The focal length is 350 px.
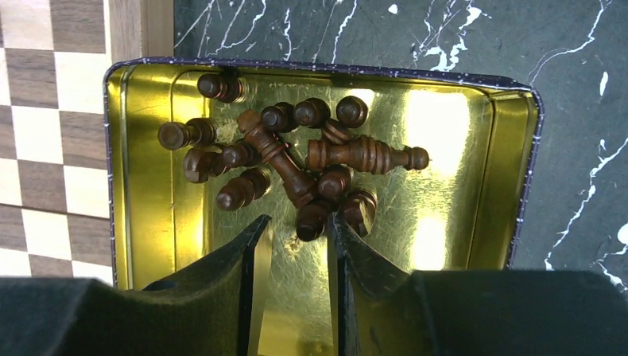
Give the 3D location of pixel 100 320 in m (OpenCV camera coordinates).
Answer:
(-0.023, 0.015, 0.037)

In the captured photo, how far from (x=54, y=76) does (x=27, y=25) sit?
0.092 ft

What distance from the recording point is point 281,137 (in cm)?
18.2

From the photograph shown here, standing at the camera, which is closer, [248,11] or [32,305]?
[32,305]

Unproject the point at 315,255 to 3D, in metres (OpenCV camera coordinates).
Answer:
(0.001, 0.044, 0.194)

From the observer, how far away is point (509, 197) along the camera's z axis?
0.132 metres

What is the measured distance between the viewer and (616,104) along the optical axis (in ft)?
0.516

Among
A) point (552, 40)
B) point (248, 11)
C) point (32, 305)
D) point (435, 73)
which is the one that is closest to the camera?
point (32, 305)

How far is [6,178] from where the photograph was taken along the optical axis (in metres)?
0.198

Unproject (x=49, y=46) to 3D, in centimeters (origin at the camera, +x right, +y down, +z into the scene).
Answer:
(-13.6, -6.8, 17.7)

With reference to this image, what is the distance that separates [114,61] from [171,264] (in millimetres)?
112

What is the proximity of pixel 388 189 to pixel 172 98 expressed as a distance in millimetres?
122

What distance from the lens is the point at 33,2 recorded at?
0.174 meters

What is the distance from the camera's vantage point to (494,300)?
0.107 feet

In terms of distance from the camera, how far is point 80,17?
0.561 feet

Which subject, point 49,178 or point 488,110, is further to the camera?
point 49,178

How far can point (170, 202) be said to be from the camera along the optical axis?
0.192m

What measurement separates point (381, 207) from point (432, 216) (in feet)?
0.087

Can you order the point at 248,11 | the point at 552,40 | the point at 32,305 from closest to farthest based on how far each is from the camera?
the point at 32,305 < the point at 552,40 < the point at 248,11

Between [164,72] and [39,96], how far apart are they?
83mm

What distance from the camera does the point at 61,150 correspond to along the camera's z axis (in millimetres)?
188

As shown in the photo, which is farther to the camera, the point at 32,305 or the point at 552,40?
the point at 552,40
